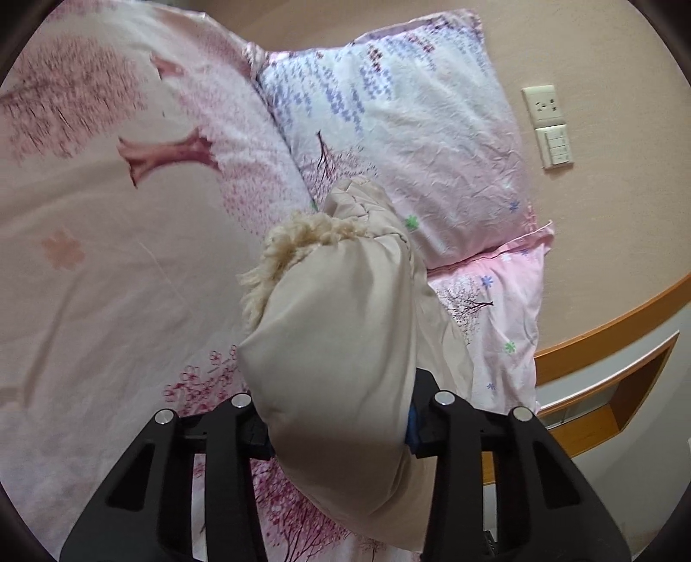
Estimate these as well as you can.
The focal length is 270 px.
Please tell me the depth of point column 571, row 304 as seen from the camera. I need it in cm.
51.7 centimetres
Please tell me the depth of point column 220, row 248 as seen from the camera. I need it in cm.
18.3 centimetres
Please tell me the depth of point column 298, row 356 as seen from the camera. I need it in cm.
8.2 centimetres
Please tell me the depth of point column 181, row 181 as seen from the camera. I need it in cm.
15.6 centimetres
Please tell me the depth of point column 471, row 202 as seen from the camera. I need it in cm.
36.6 centimetres
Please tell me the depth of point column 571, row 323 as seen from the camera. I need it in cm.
54.3 centimetres
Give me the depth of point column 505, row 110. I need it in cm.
30.2 centimetres
